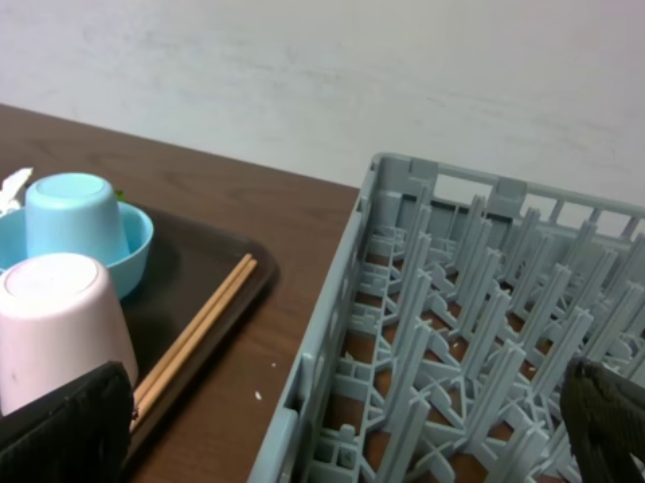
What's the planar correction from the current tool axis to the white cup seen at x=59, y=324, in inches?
left 5.4, down 2.2
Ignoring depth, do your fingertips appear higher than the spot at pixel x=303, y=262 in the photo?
No.
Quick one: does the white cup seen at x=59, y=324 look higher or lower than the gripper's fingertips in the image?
Higher.
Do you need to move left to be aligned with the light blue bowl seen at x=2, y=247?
Yes.
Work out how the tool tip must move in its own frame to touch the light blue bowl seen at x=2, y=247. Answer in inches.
left 9.7, down 2.5, forward 8.3
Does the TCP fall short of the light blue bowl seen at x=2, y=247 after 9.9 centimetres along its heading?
Yes.
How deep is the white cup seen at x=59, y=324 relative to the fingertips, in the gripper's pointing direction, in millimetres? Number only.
104
